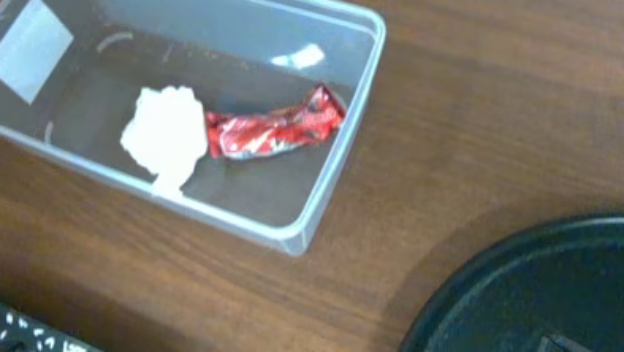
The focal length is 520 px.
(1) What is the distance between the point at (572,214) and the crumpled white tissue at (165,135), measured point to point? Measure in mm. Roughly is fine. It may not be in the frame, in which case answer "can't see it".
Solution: 339 mm
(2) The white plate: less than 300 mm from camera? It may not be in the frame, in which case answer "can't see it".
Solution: can't see it
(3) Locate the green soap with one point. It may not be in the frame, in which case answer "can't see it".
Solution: can't see it
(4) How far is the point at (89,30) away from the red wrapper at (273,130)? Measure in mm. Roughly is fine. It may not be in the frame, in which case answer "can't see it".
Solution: 240 mm
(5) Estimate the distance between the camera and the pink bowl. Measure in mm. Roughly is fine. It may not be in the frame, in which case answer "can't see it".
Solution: can't see it
